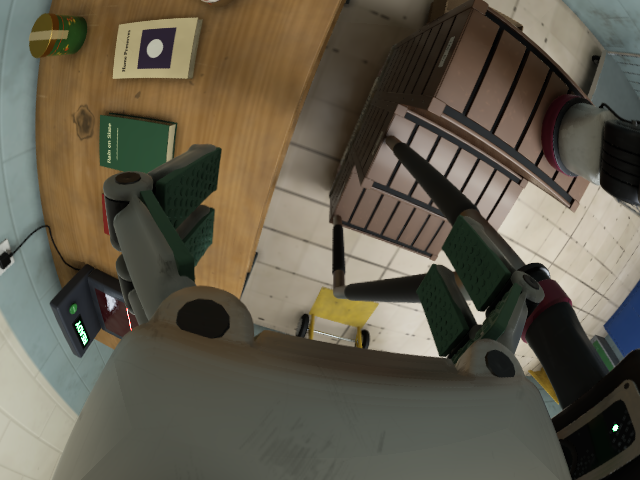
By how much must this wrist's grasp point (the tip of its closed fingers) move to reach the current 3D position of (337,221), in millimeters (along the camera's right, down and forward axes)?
(58, -61, 875)

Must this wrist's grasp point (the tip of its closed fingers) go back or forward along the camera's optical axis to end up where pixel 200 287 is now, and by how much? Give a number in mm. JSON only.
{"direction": "back", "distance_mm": 86}

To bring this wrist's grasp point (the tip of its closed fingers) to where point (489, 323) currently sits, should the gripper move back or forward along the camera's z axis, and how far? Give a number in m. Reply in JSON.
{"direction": "back", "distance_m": 0.063}

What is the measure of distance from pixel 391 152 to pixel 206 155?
0.673m

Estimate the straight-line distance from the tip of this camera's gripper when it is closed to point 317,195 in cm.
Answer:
132.9

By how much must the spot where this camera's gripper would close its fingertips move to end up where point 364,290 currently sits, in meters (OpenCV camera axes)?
(0.073, 0.095, 0.353)

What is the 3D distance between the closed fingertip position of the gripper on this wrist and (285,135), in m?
0.368

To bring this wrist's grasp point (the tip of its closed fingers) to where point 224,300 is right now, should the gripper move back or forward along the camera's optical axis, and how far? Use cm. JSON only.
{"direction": "back", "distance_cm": 8.6}

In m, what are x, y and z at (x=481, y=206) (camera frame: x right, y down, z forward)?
(0.500, -0.104, 0.757)

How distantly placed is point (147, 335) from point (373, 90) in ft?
3.930

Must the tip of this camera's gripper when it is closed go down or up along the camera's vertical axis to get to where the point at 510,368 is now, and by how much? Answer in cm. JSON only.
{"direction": "down", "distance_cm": 3.2}

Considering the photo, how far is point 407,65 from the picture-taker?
64.9cm

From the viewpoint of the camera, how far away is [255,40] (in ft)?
1.188

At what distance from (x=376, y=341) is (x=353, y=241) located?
0.932 metres

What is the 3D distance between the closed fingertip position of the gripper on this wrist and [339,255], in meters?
0.686

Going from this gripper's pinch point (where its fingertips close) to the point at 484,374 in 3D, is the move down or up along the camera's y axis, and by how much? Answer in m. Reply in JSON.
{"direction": "down", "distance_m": 0.031}

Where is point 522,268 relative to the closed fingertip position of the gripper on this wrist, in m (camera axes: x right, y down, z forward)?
(0.151, 0.028, 0.046)

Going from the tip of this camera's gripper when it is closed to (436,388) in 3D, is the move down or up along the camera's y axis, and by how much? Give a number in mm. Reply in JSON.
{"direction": "down", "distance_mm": 28}

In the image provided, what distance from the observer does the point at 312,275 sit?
171.0 centimetres

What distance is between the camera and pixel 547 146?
41.0cm
